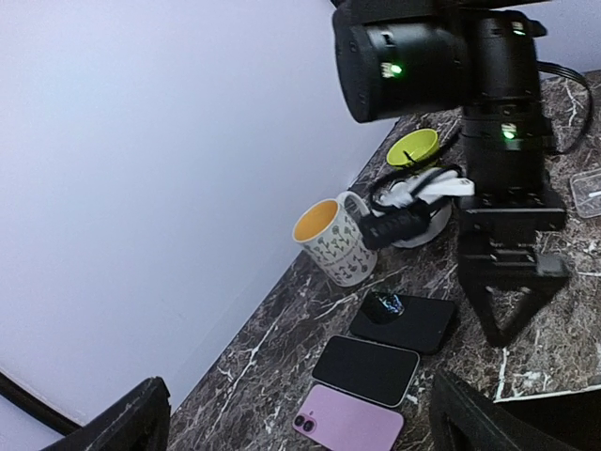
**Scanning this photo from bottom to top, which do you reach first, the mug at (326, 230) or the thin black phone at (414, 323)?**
the thin black phone

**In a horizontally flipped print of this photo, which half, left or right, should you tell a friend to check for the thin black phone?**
left

